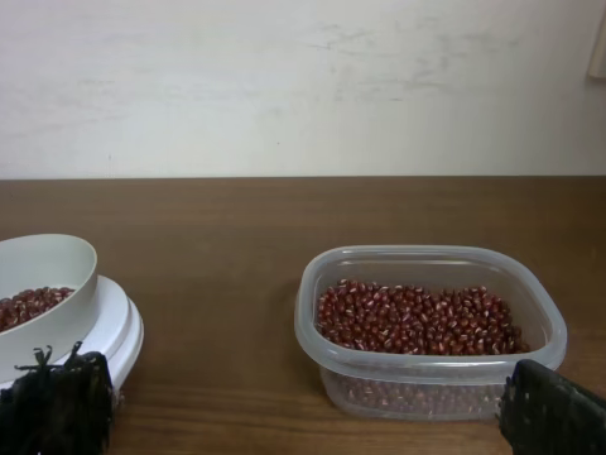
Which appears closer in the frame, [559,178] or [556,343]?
[556,343]

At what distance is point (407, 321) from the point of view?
28.4 centimetres

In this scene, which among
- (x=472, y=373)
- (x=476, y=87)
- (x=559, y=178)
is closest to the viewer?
(x=472, y=373)

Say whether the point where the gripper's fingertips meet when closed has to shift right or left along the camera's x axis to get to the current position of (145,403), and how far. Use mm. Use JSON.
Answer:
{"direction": "left", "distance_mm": 113}

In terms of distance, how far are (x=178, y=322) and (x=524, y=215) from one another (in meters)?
0.421

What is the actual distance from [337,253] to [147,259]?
24.0 cm

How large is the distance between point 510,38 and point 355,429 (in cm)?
50.7

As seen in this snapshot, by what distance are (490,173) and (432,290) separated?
369 mm

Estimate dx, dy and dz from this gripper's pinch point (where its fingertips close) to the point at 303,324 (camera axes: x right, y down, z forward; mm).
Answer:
(-2, 23, 152)

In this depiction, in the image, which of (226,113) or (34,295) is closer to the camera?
(34,295)

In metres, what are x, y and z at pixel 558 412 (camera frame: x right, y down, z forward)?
(0.048, 0.034, 0.074)

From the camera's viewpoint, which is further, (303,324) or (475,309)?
(475,309)

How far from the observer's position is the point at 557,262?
41.4 cm

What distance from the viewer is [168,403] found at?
0.950 ft

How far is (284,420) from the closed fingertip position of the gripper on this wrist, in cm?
20.3

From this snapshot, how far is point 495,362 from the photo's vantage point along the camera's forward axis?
21.5 cm

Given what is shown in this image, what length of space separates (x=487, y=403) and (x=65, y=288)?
323mm

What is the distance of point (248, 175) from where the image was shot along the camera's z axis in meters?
0.635

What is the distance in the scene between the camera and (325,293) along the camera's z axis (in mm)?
302

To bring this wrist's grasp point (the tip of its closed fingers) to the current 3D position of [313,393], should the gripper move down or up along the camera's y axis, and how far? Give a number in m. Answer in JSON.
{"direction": "down", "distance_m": 0.083}

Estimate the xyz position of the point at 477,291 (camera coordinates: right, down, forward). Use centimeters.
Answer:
(13.2, 4.8, 30.4)

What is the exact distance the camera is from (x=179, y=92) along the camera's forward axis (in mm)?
582

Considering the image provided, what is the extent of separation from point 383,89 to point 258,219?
9.79 inches

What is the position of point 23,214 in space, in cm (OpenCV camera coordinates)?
(-37.6, -1.8, 55.6)

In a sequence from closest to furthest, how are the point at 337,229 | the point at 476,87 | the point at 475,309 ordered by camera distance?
the point at 475,309, the point at 337,229, the point at 476,87

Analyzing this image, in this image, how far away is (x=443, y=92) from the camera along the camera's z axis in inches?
21.88

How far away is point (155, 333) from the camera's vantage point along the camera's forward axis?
0.351 metres
